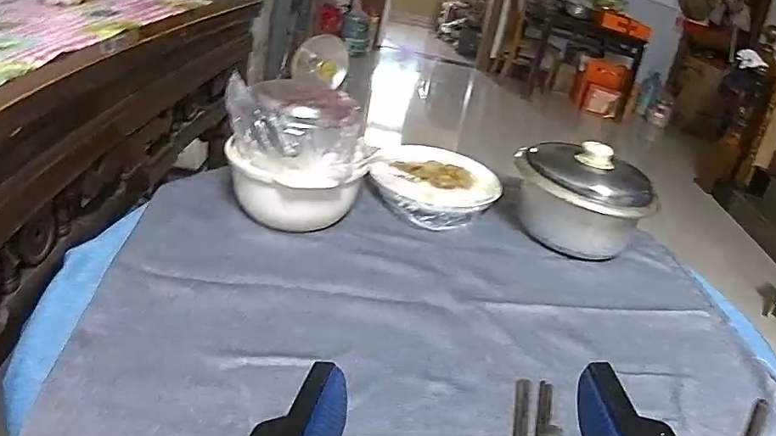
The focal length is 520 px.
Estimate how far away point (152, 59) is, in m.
0.56
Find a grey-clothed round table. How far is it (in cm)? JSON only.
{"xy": [374, 321], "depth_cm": 51.1}
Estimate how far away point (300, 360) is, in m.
0.44
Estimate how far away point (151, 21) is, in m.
0.60
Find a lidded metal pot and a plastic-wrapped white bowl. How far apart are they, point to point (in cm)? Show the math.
Lidded metal pot: at (587, 202), depth ≈ 65.8 cm
Plastic-wrapped white bowl: at (294, 193), depth ≈ 56.7 cm
Offset in the image plane ≈ 35.1 cm
Depth offset = 65.8 − 56.7 = 9.1 cm
Straight-line distance = √(offset in the image plane² + depth offset²) = √(35.1² + 9.1²) = 36.3 cm
